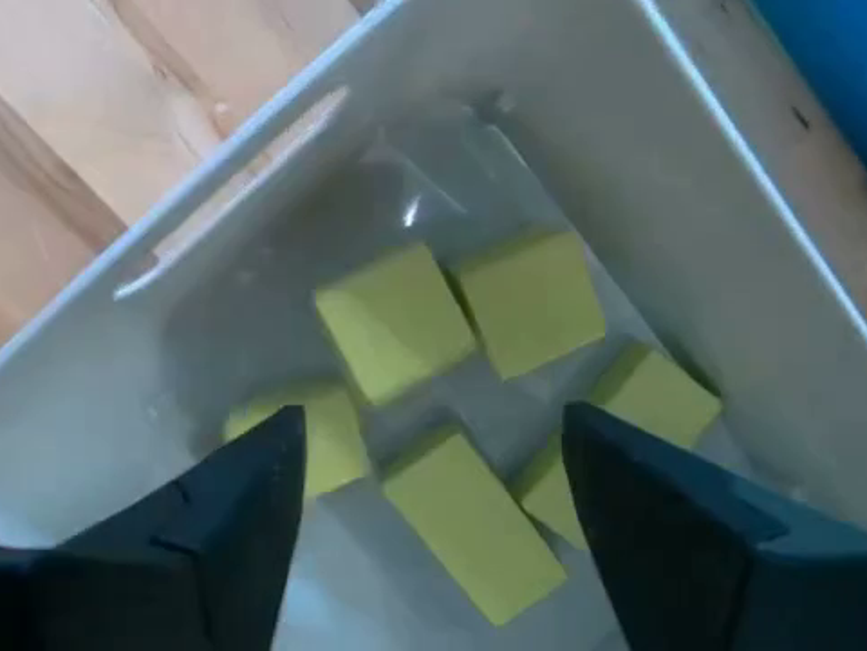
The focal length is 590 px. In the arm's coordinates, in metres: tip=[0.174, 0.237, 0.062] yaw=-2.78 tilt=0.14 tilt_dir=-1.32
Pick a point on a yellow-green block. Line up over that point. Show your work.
Yellow-green block: at (443, 489)
Spot straight below the gripper: (423, 356)
Error right in the picture ≈ 0.007 m
Error up in the picture ≈ -0.046 m
Picture right, in the arm's axes = (cos(yaw), sin(yaw)) = (cos(-2.78), sin(-2.78)) = (-0.935, -0.354)
Picture up, in the arm's axes = (-sin(yaw), cos(yaw)) = (0.354, -0.935)
Move = error right * picture right + error up * picture up = 0.007 * (-0.935, -0.354) + (-0.046) * (0.354, -0.935) = (-0.023, 0.041) m
Goal = tip + move = (0.174, 0.237) + (-0.023, 0.041) = (0.151, 0.278) m
Distance to move = sqrt((-0.023)^2 + 0.041^2) = 0.047 m
Lined up before moving (within 0.02 m)? 0.047 >= 0.02, so no
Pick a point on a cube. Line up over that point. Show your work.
Cube: at (528, 292)
Spot straight below the gripper: (423, 356)
Error right in the picture ≈ 0.028 m
Error up in the picture ≈ 0.016 m
Picture right, in the arm's axes = (cos(yaw), sin(yaw)) = (cos(-2.78), sin(-2.78)) = (-0.935, -0.354)
Picture up, in the arm's axes = (-sin(yaw), cos(yaw)) = (0.354, -0.935)
Move = error right * picture right + error up * picture up = 0.028 * (-0.935, -0.354) + 0.016 * (0.354, -0.935) = (-0.021, -0.025) m
Goal = tip + move = (0.174, 0.237) + (-0.021, -0.025) = (0.153, 0.212) m
Distance to move = sqrt((-0.021)^2 + (-0.025)^2) = 0.033 m
Lined up before moving (within 0.02 m)? 0.033 >= 0.02, so no
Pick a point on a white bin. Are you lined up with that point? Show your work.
White bin: at (609, 134)
Spot straight below the gripper: (423, 356)
Error right in the picture ≈ 0.037 m
Error up in the picture ≈ 0.055 m
Picture right, in the arm's axes = (cos(yaw), sin(yaw)) = (cos(-2.78), sin(-2.78)) = (-0.935, -0.354)
Picture up, in the arm's axes = (-sin(yaw), cos(yaw)) = (0.354, -0.935)
Move = error right * picture right + error up * picture up = 0.037 * (-0.935, -0.354) + 0.055 * (0.354, -0.935) = (-0.015, -0.065) m
Goal = tip + move = (0.174, 0.237) + (-0.015, -0.065) = (0.159, 0.172) m
Distance to move = sqrt((-0.015)^2 + (-0.065)^2) = 0.067 m
Lined up (within 0.02 m)? 0.067 >= 0.02, so no
